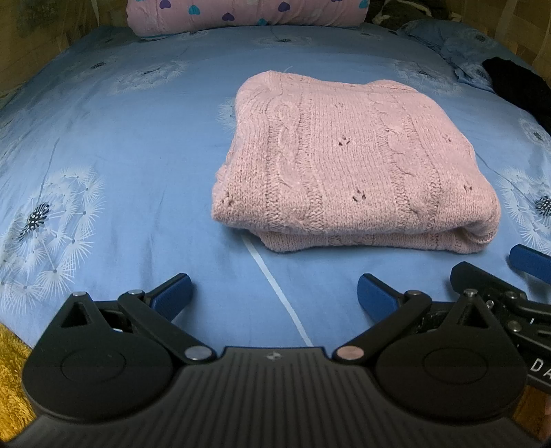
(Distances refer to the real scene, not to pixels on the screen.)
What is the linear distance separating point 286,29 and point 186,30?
0.358 m

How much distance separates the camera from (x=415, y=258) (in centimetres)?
15.2

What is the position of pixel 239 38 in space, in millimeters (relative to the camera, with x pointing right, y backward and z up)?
(-106, -612, 516)

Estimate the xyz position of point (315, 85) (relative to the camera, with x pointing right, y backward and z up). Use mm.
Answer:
(37, -220, 124)

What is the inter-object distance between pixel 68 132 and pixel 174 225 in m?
0.358

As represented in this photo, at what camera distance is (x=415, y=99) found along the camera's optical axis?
0.617 ft

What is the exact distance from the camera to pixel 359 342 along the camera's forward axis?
6.4 centimetres

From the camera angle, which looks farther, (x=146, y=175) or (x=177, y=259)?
(x=146, y=175)

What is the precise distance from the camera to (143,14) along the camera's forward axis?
2.000ft

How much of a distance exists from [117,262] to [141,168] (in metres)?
0.115

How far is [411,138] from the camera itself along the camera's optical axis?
0.152 metres

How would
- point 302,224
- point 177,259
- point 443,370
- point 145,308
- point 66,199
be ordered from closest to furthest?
1. point 443,370
2. point 145,308
3. point 302,224
4. point 177,259
5. point 66,199

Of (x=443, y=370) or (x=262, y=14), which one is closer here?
(x=443, y=370)

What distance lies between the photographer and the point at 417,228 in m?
0.136

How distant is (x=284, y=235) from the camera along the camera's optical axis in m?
0.152

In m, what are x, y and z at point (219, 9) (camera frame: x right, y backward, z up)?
(-0.190, -0.640, 0.696)

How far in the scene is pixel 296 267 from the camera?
0.154m

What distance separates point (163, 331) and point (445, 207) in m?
0.150

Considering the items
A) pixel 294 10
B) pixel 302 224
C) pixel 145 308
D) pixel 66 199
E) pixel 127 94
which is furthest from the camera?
pixel 294 10

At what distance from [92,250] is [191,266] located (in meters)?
0.092

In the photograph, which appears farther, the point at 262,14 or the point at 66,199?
the point at 262,14

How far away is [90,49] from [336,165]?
1397 mm

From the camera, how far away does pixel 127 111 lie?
1.093 ft
